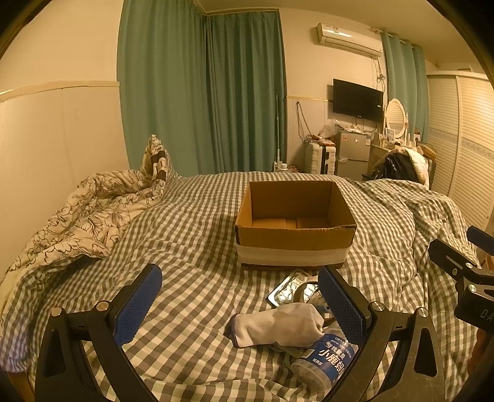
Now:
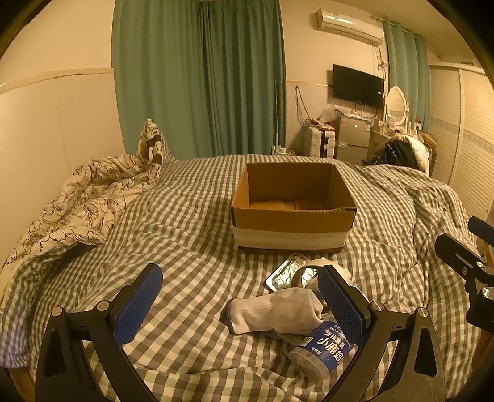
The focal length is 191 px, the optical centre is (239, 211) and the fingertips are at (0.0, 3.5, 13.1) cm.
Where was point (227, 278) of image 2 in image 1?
[231, 294]
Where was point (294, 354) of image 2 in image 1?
[296, 366]
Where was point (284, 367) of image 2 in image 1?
[286, 379]
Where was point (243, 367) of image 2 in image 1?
[246, 378]
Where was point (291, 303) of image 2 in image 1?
[293, 317]
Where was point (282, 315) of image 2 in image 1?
[285, 329]
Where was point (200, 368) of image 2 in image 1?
[206, 379]
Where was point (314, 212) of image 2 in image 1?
[315, 230]
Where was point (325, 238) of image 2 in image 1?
[326, 255]
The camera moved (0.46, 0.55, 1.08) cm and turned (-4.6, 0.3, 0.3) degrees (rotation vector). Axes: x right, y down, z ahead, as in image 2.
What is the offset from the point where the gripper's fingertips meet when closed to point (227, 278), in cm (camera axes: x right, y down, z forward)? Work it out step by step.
Same point in image 1: (231, 294)
Lens distortion: small
With the camera's turn undone = (231, 294) rotated by (4.6, -0.3, -0.3) degrees = (231, 276)
Disparity in x = 231 − 227 = 4 px, too small to triangulate
Depth ≈ 29.6 cm
Right of the camera ≈ -2.0 cm
Down from the camera ≈ 10.7 cm
Offset = (right, down, depth) − fingertips = (-2.0, 10.7, 29.6) − (0.0, 3.5, 13.1) = (-2.0, 7.2, 16.5) cm
Would the fingertips close on that exact spot? no
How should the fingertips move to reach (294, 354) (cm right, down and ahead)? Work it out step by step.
Same point in image 1: (296, 366)
Lens distortion: too large to triangulate
Depth ≈ 16.5 cm
Right of the camera ≈ 6.3 cm
Down from the camera ≈ 16.2 cm
Offset = (right, down, depth) − fingertips = (6.3, 16.2, 16.5) − (0.0, 3.5, 13.1) = (6.3, 12.7, 3.4) cm
Would the fingertips close on that exact spot? no
